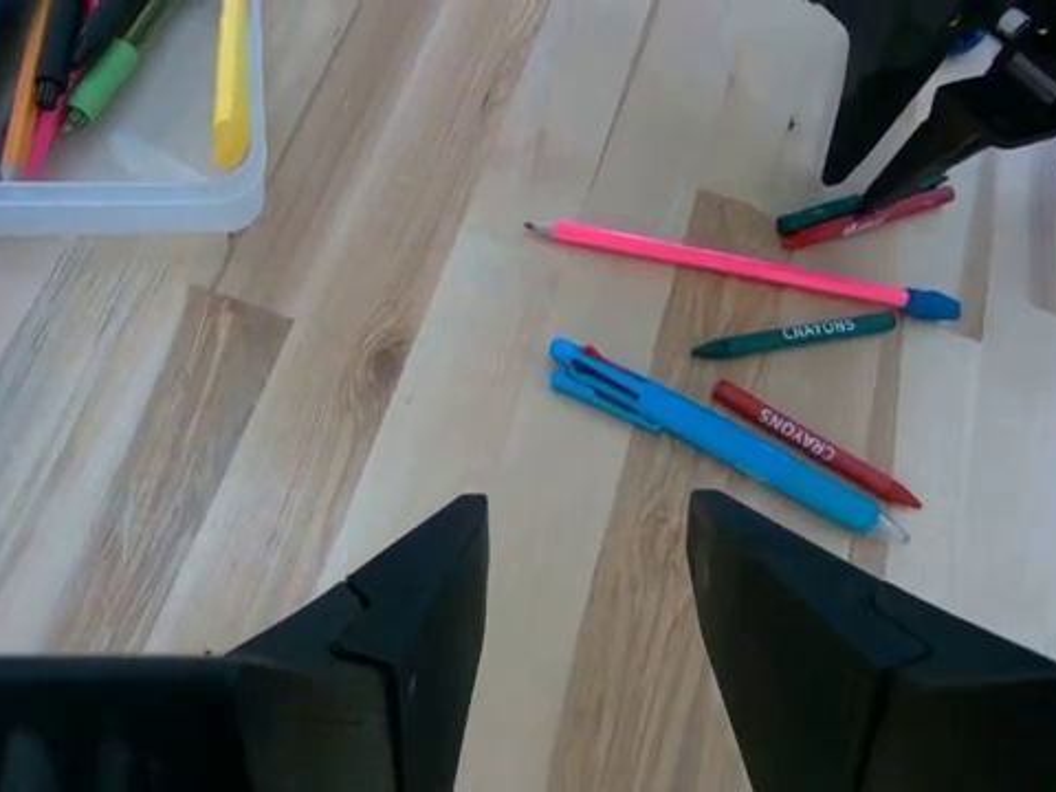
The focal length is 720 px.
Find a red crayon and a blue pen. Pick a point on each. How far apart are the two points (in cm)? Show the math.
Red crayon: at (812, 441), depth ~ 26.8 cm
Blue pen: at (713, 423), depth ~ 25.9 cm
Difference across the image ~ 4.1 cm
Depth difference = 26.8 - 25.9 = 0.9 cm
Straight-line distance = sqrt(difference across the image**2 + depth difference**2) = sqrt(4.1**2 + 0.9**2) = 4.2 cm
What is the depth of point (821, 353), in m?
0.285
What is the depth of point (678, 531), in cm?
25.6
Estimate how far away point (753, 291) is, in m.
0.290
